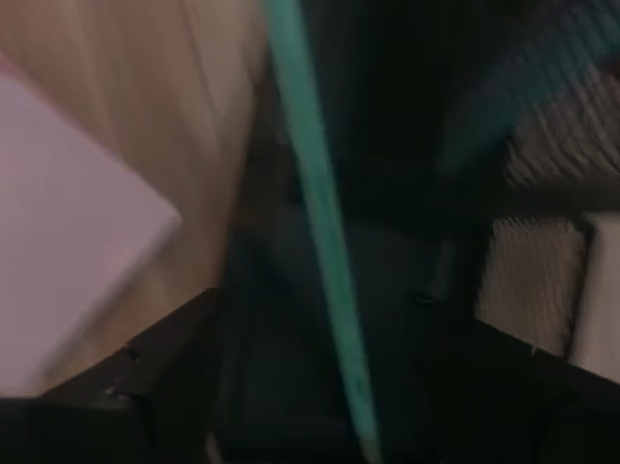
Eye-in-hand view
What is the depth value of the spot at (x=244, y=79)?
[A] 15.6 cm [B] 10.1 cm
A
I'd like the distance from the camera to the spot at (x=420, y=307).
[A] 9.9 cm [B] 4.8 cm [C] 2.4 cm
A
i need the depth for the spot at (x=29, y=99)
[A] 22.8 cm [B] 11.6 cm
B
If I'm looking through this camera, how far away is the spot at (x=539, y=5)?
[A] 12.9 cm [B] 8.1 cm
A
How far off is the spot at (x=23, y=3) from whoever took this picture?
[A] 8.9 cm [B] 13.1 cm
B
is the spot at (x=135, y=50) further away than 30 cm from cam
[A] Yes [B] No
B
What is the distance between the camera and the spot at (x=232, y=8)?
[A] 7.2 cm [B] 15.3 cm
B
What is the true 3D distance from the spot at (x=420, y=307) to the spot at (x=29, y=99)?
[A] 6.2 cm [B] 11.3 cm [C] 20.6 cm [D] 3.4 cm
B
